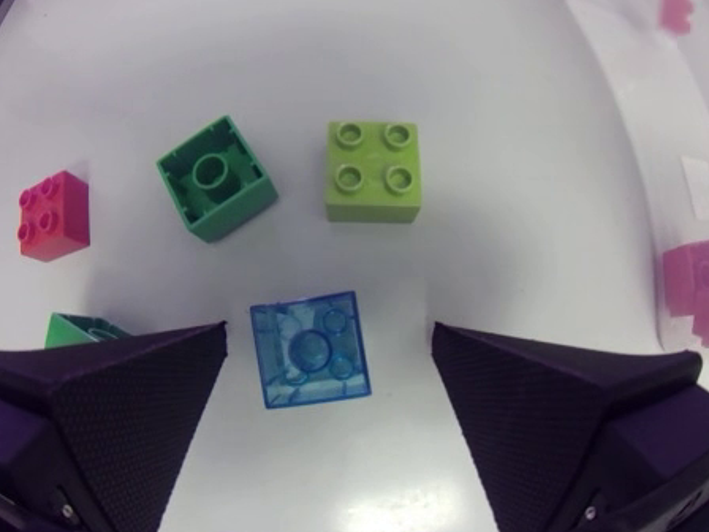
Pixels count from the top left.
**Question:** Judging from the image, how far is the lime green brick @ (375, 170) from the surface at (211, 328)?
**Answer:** It's about 0.072 m.

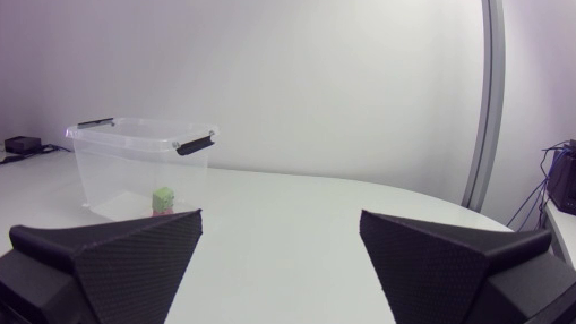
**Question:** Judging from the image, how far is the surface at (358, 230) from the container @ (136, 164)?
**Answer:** It's about 0.419 m.

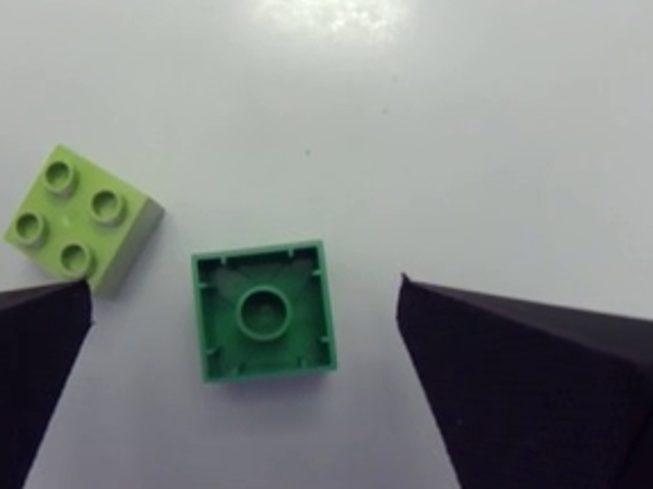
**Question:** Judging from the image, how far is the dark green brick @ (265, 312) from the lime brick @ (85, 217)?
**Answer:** It's about 0.053 m.

